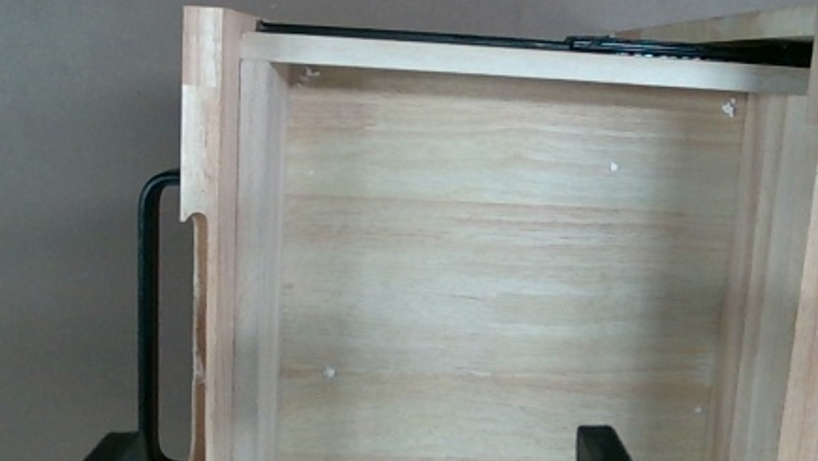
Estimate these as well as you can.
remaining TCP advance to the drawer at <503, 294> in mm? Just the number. 256
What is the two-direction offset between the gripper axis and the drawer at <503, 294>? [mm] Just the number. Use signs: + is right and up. 67, -62
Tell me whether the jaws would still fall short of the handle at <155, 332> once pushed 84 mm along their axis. yep
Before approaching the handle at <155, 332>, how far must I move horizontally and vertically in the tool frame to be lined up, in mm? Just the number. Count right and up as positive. -119, -64
